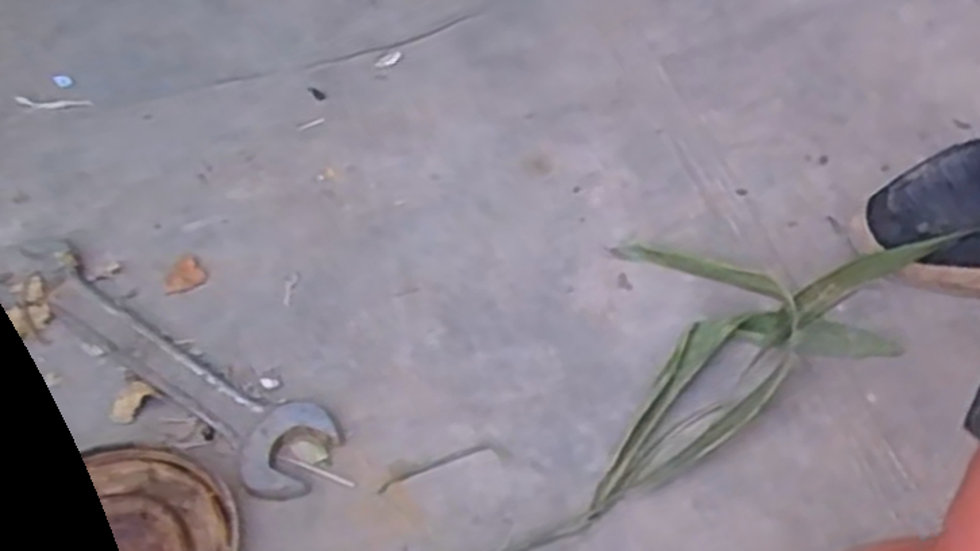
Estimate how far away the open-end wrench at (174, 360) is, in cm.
55.9
